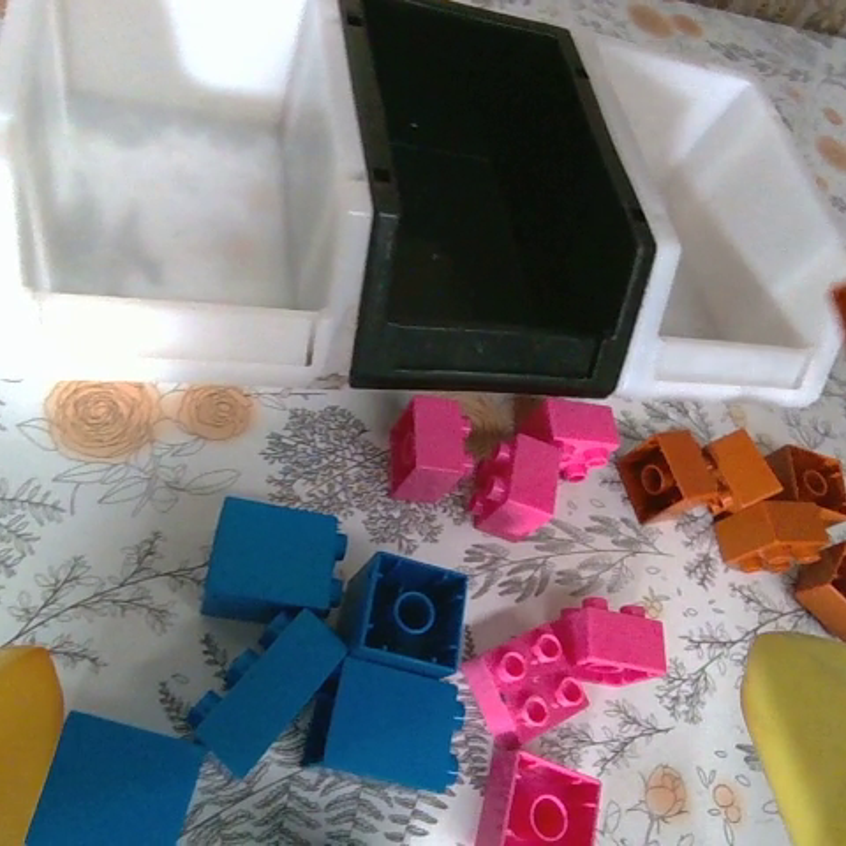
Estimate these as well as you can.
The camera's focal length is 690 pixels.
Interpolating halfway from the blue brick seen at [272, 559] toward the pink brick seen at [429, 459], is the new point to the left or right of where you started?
right
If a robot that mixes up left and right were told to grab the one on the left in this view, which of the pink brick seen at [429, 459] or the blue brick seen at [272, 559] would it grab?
the pink brick
